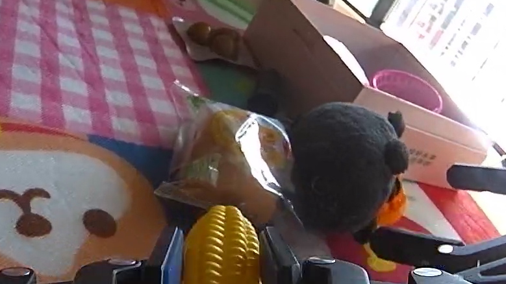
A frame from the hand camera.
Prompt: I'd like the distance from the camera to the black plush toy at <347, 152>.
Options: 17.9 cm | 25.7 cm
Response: 25.7 cm

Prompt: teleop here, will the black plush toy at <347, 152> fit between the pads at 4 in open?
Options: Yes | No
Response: Yes

